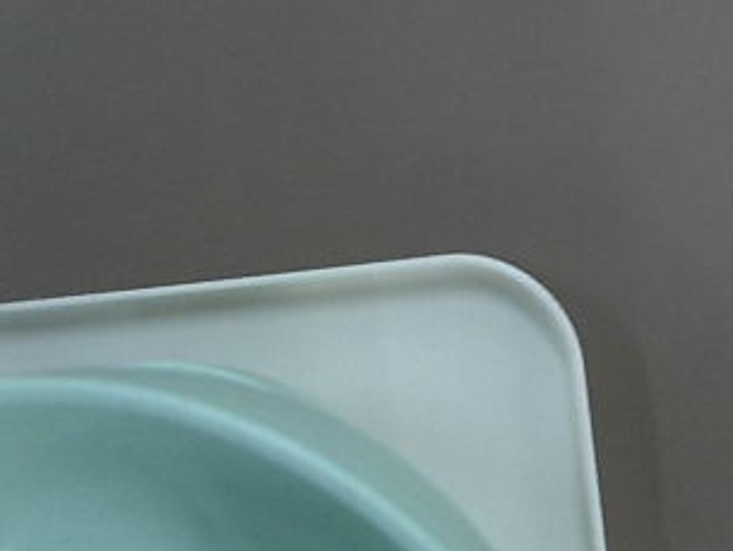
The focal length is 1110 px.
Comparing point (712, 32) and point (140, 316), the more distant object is point (140, 316).
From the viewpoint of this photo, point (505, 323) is 32 cm away.
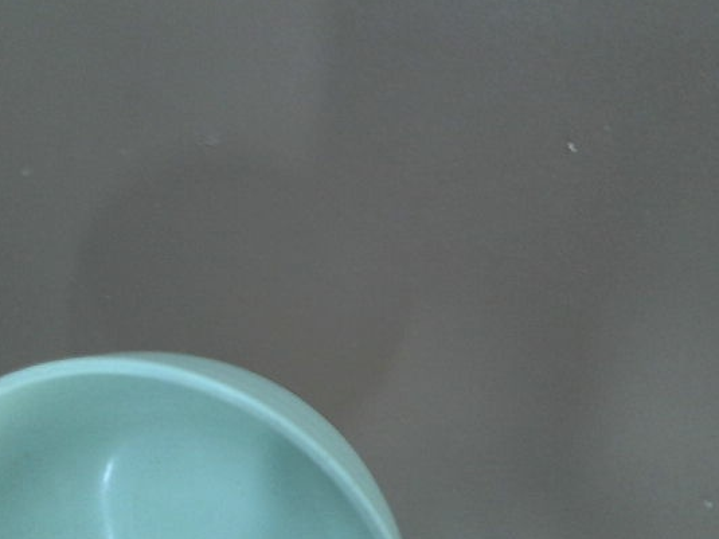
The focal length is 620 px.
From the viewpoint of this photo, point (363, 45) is 21 cm away.
